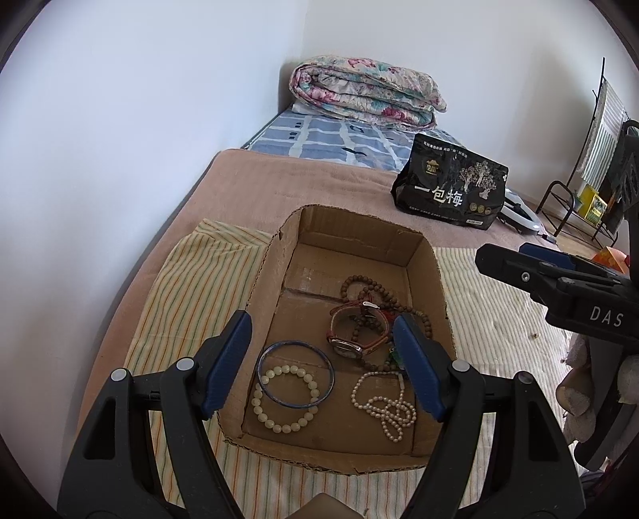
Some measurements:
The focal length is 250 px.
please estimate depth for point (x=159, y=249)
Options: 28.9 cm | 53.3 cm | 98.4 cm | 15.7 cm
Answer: 28.9 cm
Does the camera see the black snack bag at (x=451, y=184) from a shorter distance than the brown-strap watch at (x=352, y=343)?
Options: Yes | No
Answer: No
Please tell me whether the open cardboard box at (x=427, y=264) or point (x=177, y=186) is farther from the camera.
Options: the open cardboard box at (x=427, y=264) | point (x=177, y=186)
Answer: point (x=177, y=186)
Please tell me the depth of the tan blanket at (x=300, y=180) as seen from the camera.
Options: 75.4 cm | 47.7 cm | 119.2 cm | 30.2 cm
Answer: 47.7 cm
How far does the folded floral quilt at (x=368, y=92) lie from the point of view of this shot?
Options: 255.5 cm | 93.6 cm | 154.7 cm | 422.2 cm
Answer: 93.6 cm
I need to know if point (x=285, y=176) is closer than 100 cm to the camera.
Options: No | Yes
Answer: Yes
